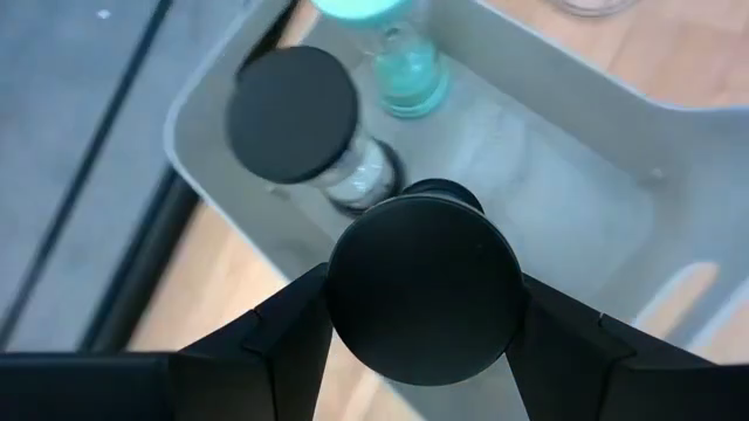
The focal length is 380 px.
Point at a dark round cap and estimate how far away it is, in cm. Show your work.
Pixel: (293, 117)
Endpoints: (292, 47), (292, 183)
Size in pixels = 183 − 47 = 136 px
Real size ≈ 4.5 cm
Depth = focal length × real size / size in pixels = 380 × 4.5 / 136 = 12.6 cm
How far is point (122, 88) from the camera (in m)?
1.402
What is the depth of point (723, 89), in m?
0.180
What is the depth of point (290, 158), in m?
0.119
